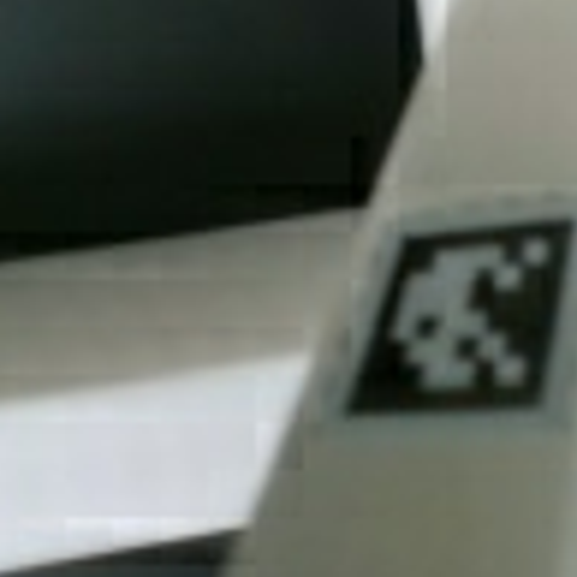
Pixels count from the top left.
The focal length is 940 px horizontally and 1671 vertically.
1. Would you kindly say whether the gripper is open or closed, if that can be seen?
It isn't clear from this photo whether the gripper is open or closed.
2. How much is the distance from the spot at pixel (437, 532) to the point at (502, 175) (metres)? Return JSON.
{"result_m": 0.037}
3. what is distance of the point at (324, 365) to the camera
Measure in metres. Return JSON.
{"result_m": 0.100}
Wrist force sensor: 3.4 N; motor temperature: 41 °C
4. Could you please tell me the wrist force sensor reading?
The wrist force sensor reads 3.4 N.
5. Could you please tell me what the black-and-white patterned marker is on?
The marker is on a slanted beige-grey surface.
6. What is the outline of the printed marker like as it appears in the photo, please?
It appears as a slanted four-sided shape.
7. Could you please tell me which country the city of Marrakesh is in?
Morocco
